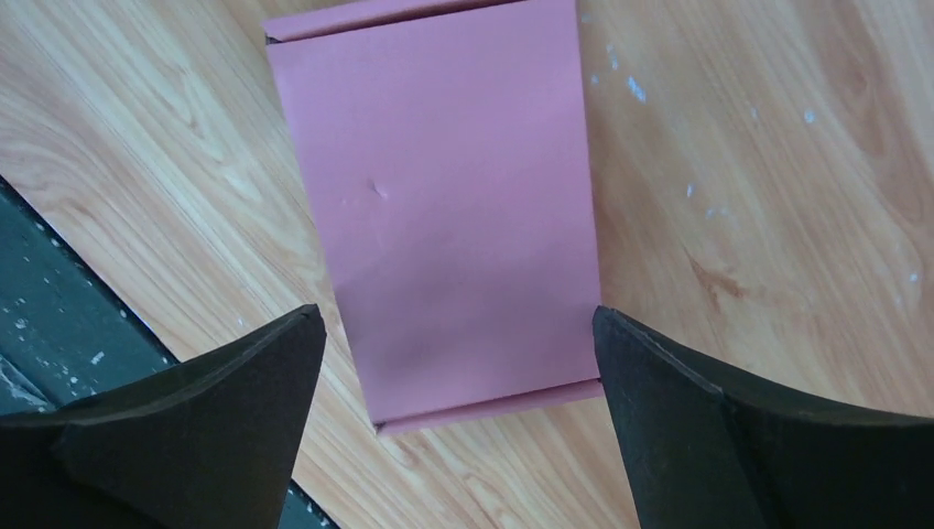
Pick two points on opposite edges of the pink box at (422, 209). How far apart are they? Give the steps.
Real size ≈ 7.9 cm
Edges: (317, 227), (590, 181)
Size in pixels = √((590 - 317)² + (227 - 181)²) = 277 px
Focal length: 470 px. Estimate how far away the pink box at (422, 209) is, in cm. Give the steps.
Distance from the camera = focal length × real size / size in pixels = 470 × 7.9 / 277 = 13.4 cm
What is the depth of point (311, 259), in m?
0.18
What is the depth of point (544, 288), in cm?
14.4
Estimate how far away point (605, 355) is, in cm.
13.8
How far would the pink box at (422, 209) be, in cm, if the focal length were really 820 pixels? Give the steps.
Distance from the camera = focal length × real size / size in pixels = 820 × 7.9 / 277 = 23.4 cm
